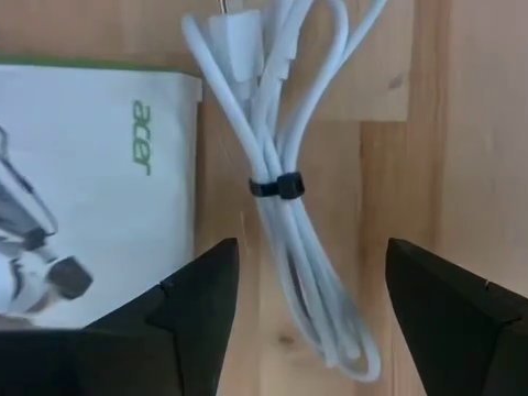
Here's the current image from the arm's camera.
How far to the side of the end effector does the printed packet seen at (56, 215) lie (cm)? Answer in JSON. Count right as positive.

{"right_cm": -8.1}

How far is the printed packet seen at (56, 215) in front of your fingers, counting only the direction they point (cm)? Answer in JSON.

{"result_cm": 0.5}

